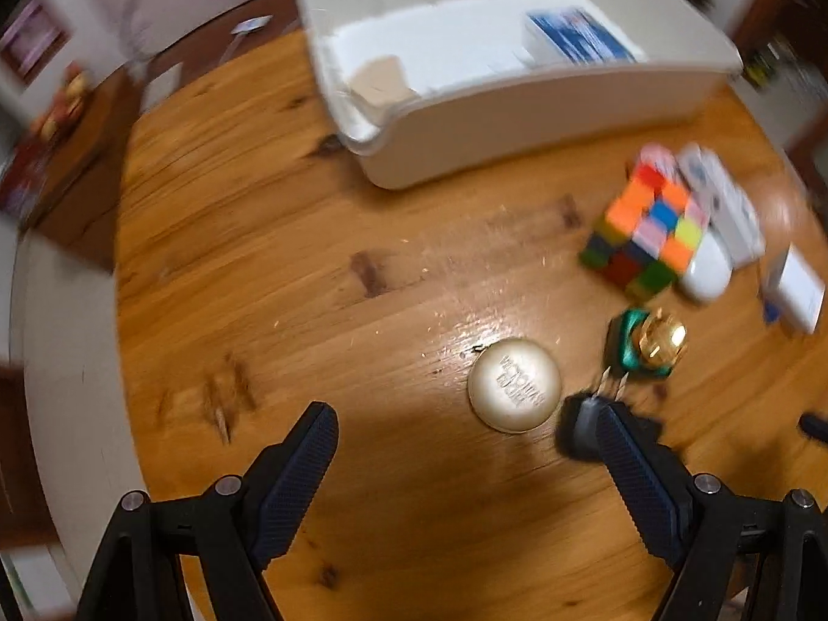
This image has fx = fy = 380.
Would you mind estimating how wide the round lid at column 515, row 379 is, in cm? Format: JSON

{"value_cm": 4.8}

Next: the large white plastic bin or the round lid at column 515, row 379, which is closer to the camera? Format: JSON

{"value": "round lid"}

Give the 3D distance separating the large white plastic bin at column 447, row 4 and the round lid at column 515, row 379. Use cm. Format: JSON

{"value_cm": 35.1}

